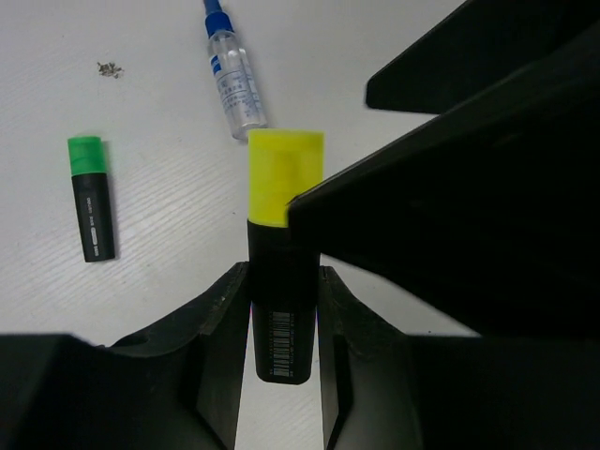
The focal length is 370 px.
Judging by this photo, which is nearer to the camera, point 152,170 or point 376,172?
point 376,172

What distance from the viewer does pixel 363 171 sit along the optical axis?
0.255 feet

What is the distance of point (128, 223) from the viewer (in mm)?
313

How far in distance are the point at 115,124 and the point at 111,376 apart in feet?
1.08

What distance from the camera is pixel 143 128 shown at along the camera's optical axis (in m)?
0.32

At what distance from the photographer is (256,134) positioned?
0.395 ft

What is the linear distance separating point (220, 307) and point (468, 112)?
73mm

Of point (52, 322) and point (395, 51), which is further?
point (395, 51)

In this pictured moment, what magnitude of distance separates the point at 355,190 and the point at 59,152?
1.070ft

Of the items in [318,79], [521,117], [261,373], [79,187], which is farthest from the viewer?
[318,79]

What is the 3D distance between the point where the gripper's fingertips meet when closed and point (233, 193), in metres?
0.19

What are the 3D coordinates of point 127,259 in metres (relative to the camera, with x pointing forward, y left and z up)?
(0.311, 0.144, -0.024)

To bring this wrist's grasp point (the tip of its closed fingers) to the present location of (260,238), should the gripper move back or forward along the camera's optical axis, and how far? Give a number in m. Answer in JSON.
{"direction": "back", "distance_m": 0.020}

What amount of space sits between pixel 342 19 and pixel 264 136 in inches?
11.25

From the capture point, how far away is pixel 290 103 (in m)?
0.33

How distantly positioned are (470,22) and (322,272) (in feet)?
0.34

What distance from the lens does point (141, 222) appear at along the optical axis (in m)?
0.31

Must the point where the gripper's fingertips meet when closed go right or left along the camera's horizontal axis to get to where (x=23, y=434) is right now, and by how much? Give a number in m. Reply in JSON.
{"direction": "left", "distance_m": 0.016}

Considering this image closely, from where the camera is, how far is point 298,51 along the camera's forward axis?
337 mm

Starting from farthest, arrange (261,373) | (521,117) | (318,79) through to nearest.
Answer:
(318,79) → (261,373) → (521,117)

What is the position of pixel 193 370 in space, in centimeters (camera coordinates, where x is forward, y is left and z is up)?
(6.1, 1.7, -2.4)

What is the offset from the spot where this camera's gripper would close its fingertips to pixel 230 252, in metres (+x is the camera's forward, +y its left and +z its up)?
(0.168, 0.052, -0.002)

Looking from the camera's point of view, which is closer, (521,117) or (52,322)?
(521,117)

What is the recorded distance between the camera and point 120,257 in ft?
1.02

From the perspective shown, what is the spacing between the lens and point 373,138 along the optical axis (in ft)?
1.10

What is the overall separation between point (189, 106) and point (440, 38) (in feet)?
0.80

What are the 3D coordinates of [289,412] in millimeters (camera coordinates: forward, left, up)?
(310, 6, -154)
